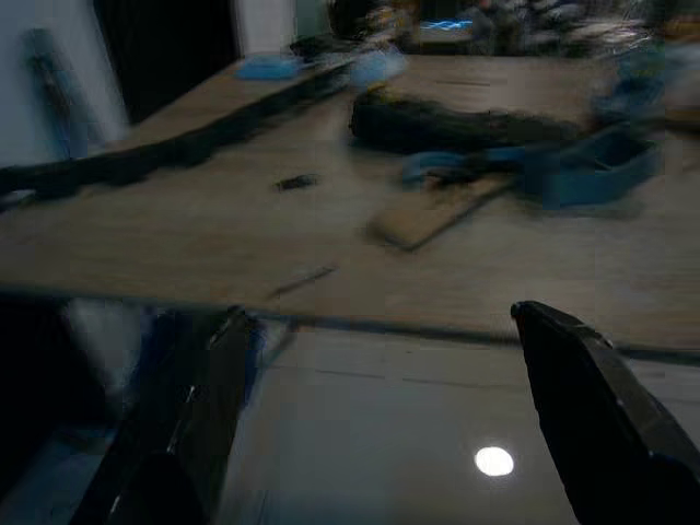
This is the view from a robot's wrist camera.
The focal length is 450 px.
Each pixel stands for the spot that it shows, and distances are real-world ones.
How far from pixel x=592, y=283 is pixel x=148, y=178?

Just about 13.9 inches.

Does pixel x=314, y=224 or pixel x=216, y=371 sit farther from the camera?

My answer is pixel x=314, y=224.

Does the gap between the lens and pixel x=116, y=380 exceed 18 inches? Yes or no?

yes

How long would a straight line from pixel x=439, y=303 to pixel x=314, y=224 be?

That's roughly 4.6 inches.

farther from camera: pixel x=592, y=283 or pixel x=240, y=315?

Pixel x=592, y=283 is further.

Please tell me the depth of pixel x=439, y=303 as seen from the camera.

It's 9.3 inches away.

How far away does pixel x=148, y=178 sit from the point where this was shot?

I'd say 15.4 inches.

